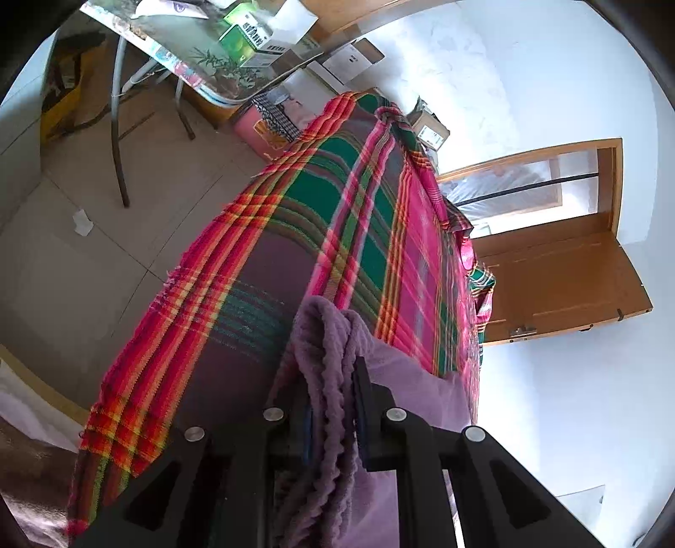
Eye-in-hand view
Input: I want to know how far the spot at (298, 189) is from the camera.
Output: Maybe 15.6 cm.
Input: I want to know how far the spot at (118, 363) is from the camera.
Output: Maybe 7.2 cm.
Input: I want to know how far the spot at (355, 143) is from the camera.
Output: Maybe 22.4 cm.
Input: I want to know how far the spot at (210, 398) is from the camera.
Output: Maybe 8.6 cm.
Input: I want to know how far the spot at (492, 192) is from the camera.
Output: Maybe 158.8 cm.
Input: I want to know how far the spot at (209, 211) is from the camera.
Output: Maybe 80.2 cm.
